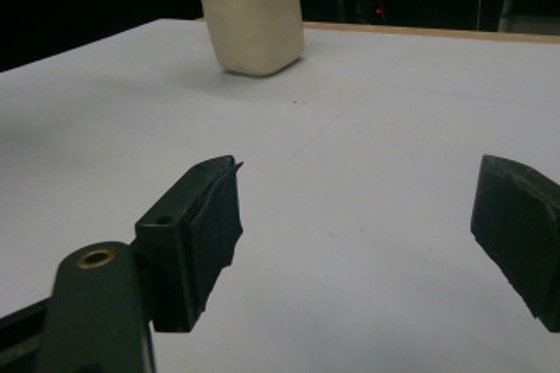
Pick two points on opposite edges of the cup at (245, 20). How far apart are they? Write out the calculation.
Real span ≈ 9.6 cm
Edges: (207, 25), (301, 13)
Apparent span = sqrt((301 - 207)^2 + (25 - 13)^2) = 95 px
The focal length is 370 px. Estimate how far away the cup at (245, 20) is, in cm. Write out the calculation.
Depth = focal length * real span / apparent span = 370 * 9.6 / 95 = 37.4 cm
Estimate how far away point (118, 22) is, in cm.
108.6
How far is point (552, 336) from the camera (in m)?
0.141
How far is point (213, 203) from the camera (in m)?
0.082
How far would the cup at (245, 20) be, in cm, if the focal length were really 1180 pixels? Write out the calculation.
Depth = focal length * real span / apparent span = 1180 * 9.6 / 95 = 119.2 cm
